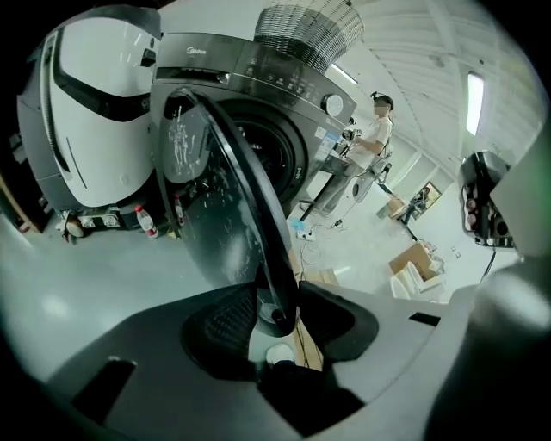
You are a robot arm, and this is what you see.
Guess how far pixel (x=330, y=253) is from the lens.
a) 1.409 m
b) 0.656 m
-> a)
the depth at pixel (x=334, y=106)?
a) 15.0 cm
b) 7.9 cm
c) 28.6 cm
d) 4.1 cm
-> c)
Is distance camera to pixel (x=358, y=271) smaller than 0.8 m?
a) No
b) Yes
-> a)
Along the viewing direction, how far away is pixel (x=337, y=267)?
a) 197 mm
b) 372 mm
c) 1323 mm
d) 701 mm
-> c)
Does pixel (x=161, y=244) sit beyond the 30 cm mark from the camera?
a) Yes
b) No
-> a)
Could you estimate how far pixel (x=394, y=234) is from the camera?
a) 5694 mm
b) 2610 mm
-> b)
